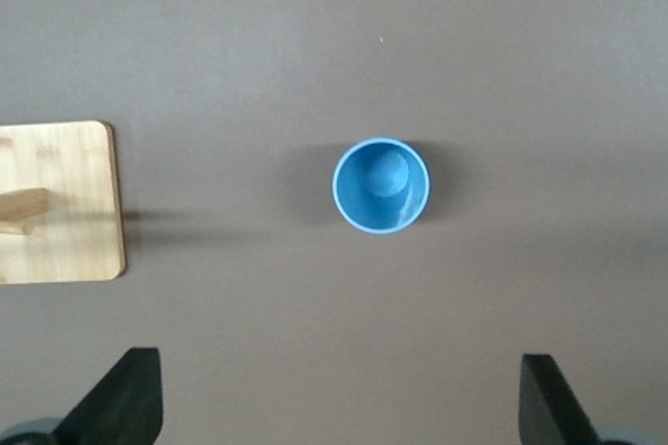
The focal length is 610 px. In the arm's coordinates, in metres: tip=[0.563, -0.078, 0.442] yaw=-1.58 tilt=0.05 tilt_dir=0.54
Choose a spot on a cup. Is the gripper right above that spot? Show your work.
Cup: at (382, 188)
Where the gripper would land: (382, 203)
Offset right in the picture ≈ 0.000 m
Offset up in the picture ≈ 0.012 m
Picture right, in the arm's axes = (cos(yaw), sin(yaw)) = (cos(-1.58), sin(-1.58)) = (-0.009, -1.000)
Picture up, in the arm's axes = (-sin(yaw), cos(yaw)) = (1.000, -0.009)
Move = offset right × picture right + offset up × picture up = 0.000 × (-0.009, -1.000) + 0.012 × (1.000, -0.009) = (0.012, 0.000) m
Target = tip + move = (0.563, -0.078) + (0.012, 0.000) = (0.575, -0.078) m
Distance to move = √(0.012² + 0.000²) = 0.012 m
Lined up (within 0.02 m)? 0.012 < 0.02, so yes
